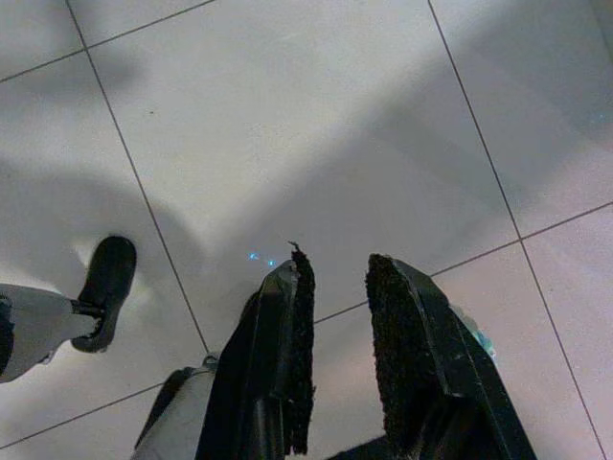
Q: Please estimate how far the surface at (226, 153) lies from the surface at (215, 40). (in millimetres)
A: 187
Q: Can you tell if the surface at (293, 59) is more than 300 millimetres away from the camera? Yes or no?
A: Yes
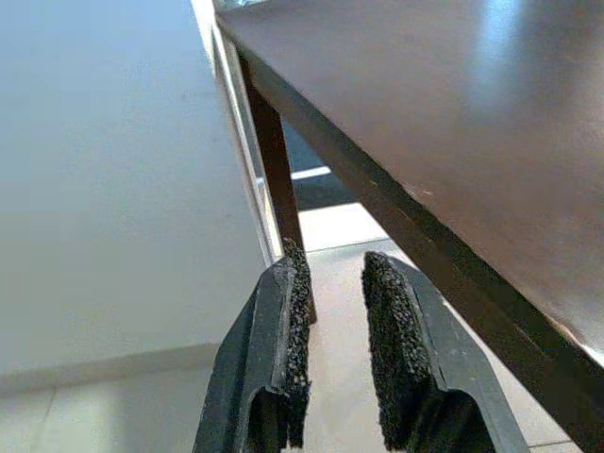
Q: Please estimate how far the surface at (130, 20) lies from the surface at (464, 432). (in millimetres)
A: 471
Q: Can you tell if the surface at (130, 20) is more than 900 millimetres away from the camera? Yes or no?
A: No
